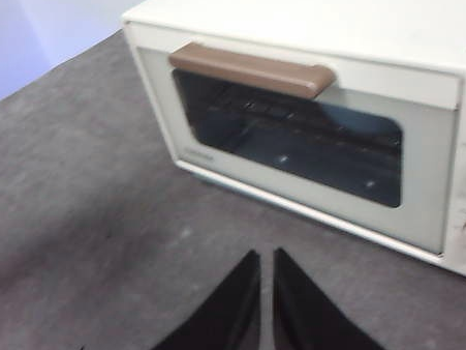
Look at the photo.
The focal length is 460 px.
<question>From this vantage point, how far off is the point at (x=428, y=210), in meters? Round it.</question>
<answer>0.34 m</answer>
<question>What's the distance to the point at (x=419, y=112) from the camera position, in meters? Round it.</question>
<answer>0.29 m</answer>
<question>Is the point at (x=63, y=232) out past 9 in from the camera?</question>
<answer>yep</answer>
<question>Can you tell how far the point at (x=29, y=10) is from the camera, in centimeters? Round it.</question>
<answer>108 cm</answer>
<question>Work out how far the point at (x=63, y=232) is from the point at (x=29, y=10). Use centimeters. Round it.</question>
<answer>76 cm</answer>
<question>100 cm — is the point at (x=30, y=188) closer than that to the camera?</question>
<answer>yep</answer>
